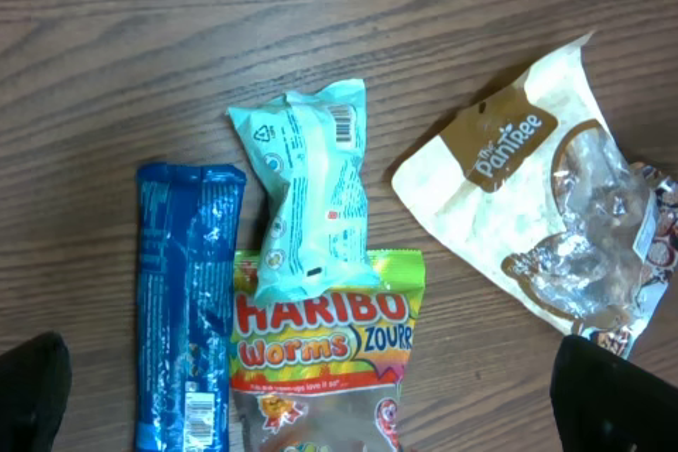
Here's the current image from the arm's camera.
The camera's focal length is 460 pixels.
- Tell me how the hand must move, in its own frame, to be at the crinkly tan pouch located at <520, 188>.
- 14.5 centimetres right / 5.6 centimetres down / 20.7 centimetres forward
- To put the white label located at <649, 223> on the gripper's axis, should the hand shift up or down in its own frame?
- Down
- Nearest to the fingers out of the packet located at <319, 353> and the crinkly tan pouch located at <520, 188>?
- The packet
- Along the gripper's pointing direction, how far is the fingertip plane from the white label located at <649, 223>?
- Around 21.8 centimetres
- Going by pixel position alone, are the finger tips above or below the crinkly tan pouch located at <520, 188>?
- Below
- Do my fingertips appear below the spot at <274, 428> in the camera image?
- No
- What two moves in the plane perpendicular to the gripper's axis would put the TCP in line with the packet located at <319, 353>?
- 1.0 centimetres right / 12.3 centimetres down
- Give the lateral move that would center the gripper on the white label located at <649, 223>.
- 25.0 centimetres right
